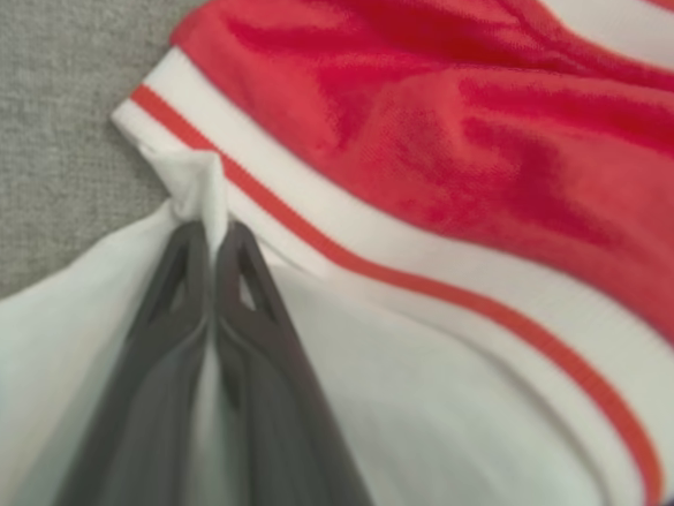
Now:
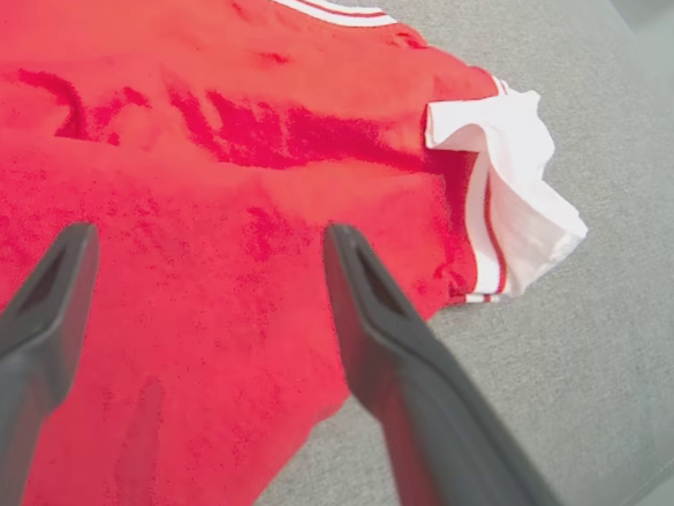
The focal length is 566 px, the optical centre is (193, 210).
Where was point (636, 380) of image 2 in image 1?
out of view
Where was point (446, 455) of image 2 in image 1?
on the gripper
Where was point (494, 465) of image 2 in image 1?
on the gripper
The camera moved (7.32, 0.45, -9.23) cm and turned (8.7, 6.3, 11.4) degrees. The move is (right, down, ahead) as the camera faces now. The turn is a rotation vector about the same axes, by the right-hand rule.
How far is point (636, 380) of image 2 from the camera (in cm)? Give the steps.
Match in image 1: out of view, so can't triangulate
Depth ≈ 32.2 cm
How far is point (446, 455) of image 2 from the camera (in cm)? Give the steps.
Match in image 1: it moves with the camera, so can't triangulate
Depth ≈ 6.4 cm
